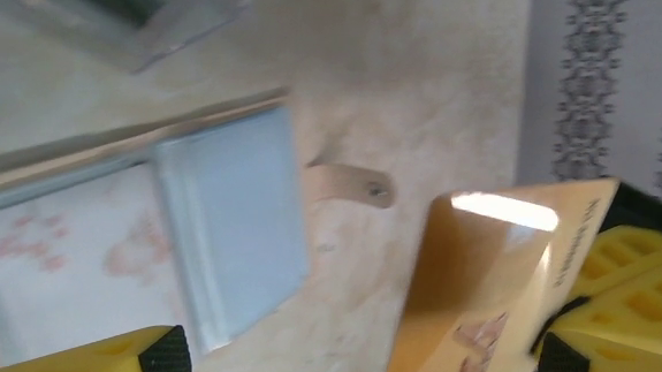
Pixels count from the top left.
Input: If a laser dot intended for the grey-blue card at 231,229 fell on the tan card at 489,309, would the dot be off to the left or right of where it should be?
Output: right
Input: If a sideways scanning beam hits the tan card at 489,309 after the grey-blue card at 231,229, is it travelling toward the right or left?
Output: right
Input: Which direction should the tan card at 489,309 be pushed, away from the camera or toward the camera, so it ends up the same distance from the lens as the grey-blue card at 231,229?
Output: away from the camera
